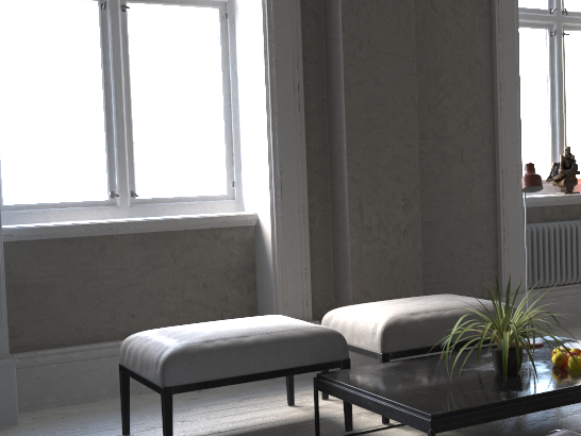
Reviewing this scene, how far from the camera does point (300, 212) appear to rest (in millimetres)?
5102

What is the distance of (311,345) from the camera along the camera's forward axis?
3.94 meters

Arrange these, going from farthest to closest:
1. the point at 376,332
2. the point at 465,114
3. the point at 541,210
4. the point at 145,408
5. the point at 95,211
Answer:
the point at 541,210, the point at 465,114, the point at 95,211, the point at 145,408, the point at 376,332

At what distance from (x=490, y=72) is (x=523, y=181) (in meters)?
1.79

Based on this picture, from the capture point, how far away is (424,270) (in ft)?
18.0

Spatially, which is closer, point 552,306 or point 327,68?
point 327,68

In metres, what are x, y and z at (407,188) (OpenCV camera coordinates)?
(0.65, -0.16, 5.20)

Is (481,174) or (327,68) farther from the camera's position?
(481,174)

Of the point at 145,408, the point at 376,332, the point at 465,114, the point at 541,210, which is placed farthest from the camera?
the point at 541,210

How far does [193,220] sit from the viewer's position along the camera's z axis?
5037 mm

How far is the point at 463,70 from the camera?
5586 mm

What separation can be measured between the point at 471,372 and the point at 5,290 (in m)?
2.31

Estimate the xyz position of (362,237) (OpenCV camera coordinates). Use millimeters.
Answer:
(389, 106, 5078)

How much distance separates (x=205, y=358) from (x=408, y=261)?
179cm

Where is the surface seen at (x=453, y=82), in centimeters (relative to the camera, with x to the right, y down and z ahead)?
(97, -81, 556)

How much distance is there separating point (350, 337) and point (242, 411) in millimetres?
641

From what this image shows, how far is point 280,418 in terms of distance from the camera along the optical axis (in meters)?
4.32

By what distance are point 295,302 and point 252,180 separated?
72 cm

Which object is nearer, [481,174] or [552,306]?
[481,174]

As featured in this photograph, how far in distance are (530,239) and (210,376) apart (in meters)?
2.96

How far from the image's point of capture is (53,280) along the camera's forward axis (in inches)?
189

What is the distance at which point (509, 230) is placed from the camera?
18.8ft

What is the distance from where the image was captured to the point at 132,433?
4220 millimetres
